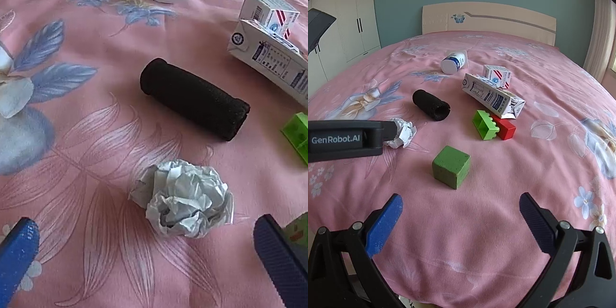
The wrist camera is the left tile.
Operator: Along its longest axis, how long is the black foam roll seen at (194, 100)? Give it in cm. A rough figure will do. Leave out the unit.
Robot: 9
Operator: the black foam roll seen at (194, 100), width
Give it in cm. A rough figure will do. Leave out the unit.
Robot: 3
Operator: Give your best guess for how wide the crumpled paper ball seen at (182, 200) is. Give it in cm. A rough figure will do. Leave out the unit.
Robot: 5
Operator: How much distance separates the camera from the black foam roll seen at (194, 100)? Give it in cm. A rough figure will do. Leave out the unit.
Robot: 19
